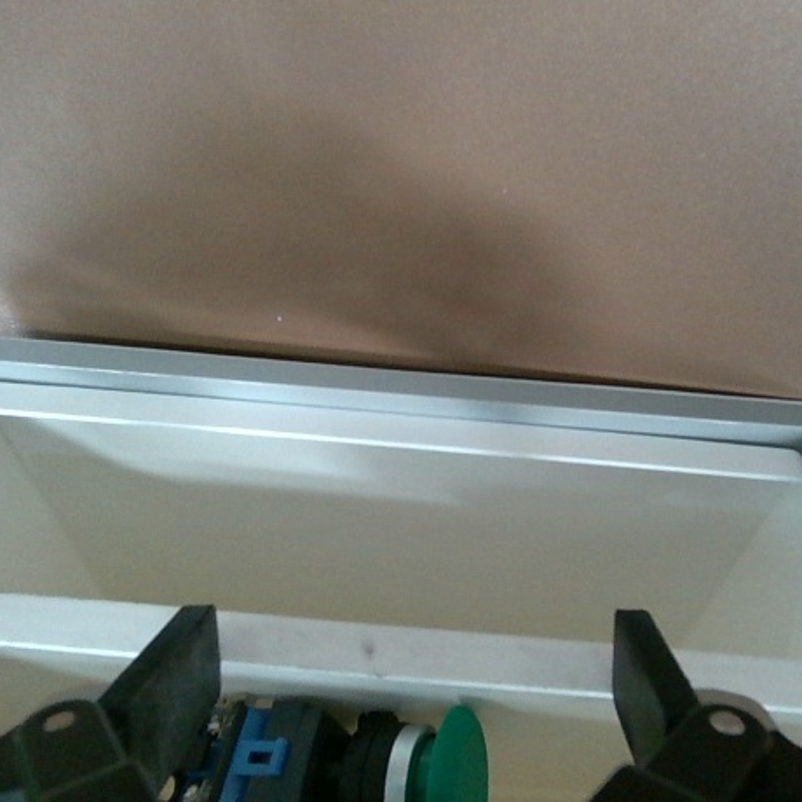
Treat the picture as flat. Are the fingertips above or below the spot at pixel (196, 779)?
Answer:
Above.
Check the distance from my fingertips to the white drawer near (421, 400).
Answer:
Approx. 6.8 centimetres.
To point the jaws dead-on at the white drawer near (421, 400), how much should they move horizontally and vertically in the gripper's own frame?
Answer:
0.1 centimetres to the left, then 5.6 centimetres up.
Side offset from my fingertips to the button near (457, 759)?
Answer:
1.0 centimetres to the right.
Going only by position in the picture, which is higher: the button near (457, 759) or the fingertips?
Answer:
The fingertips.
